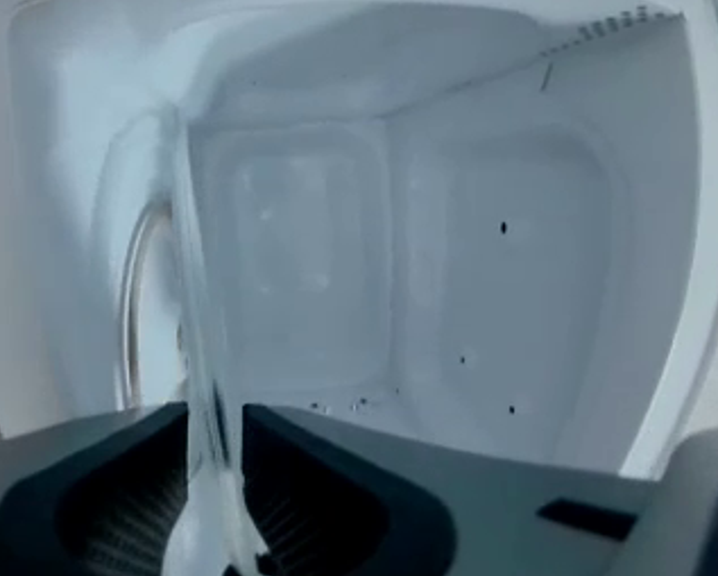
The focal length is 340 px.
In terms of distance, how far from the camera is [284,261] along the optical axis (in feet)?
1.098

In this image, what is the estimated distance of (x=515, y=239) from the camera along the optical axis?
212mm

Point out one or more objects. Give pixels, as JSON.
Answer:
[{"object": "plate", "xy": [198, 282]}]

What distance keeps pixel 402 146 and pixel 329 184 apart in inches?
2.95

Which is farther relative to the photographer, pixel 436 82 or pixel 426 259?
pixel 426 259

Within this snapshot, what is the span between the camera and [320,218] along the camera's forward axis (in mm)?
331

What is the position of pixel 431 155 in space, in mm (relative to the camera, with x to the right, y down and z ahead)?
(60, -100, 267)

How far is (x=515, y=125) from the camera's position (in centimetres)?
17.5

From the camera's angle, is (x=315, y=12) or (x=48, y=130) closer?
(x=48, y=130)

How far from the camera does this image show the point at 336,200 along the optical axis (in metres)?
0.328

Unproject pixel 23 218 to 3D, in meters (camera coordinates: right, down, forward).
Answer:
(-0.063, -0.012, 0.043)

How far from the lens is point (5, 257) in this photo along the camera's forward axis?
1.74 inches

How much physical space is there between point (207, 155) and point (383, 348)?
26.6 centimetres

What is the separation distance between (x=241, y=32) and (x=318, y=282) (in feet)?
0.829

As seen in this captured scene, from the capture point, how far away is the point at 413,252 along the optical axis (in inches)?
12.84

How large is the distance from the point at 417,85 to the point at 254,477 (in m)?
0.230

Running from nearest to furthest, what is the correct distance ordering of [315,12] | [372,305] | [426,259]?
[315,12] < [426,259] < [372,305]

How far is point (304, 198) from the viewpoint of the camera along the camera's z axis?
1.053 feet
